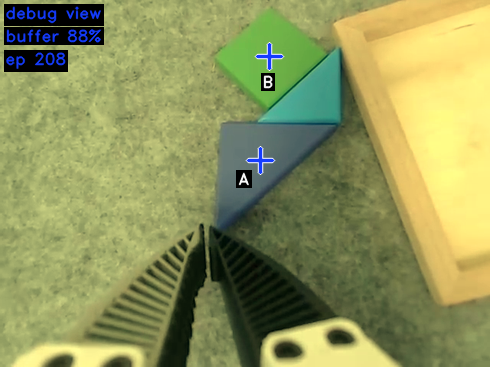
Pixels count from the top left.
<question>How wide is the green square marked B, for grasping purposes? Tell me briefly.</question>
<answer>Looks like 1.4 inches.</answer>
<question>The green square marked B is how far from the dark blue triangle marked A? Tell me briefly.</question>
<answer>Roughly 1.8 inches.</answer>
